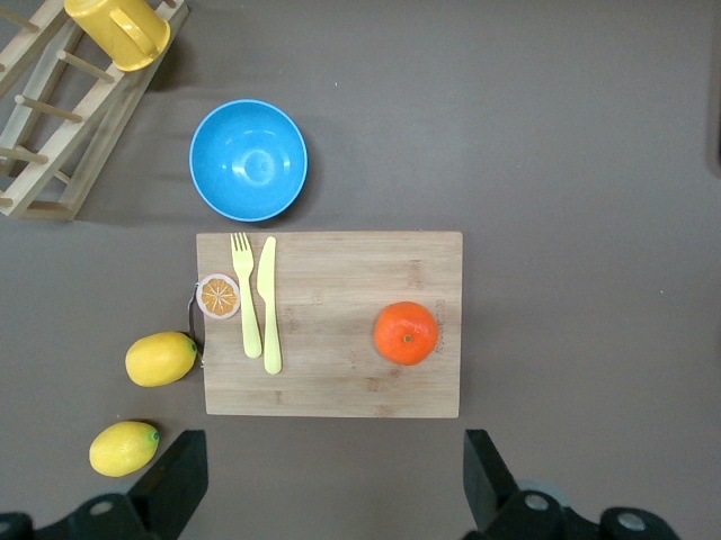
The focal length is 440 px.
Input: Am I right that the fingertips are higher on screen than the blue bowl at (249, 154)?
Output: no
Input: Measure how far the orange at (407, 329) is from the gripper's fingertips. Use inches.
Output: 13.0 inches
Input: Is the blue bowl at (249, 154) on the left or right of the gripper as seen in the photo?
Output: left
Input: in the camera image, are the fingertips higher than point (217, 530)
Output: yes
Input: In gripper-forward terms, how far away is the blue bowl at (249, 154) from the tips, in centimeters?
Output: 37.6 centimeters
